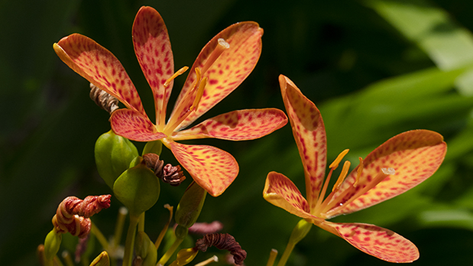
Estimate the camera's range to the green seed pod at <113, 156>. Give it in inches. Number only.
5.6

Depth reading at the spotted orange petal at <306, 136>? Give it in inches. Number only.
5.9

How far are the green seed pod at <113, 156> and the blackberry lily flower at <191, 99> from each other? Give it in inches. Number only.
0.9

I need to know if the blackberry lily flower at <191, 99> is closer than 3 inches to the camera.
Nope

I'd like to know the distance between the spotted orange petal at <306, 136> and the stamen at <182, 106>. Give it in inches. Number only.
1.1

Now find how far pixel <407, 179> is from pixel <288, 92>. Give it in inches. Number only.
1.3

